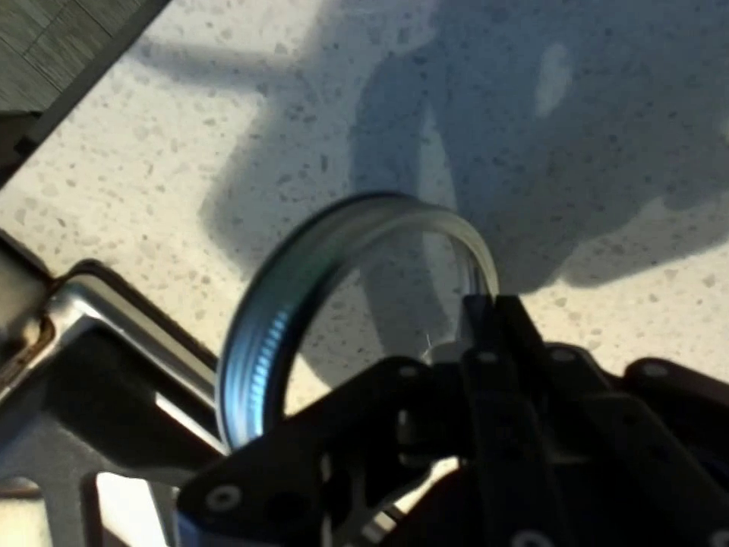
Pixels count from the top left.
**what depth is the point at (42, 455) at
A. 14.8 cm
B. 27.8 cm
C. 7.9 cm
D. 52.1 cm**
A. 14.8 cm

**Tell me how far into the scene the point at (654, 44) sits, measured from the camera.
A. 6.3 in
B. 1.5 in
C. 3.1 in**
A. 6.3 in

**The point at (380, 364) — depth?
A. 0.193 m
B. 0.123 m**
B. 0.123 m

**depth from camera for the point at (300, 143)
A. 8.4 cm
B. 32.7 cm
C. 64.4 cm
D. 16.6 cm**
D. 16.6 cm

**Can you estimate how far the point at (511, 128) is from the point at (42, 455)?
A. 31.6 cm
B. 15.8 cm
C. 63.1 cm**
B. 15.8 cm

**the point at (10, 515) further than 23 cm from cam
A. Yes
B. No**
B. No

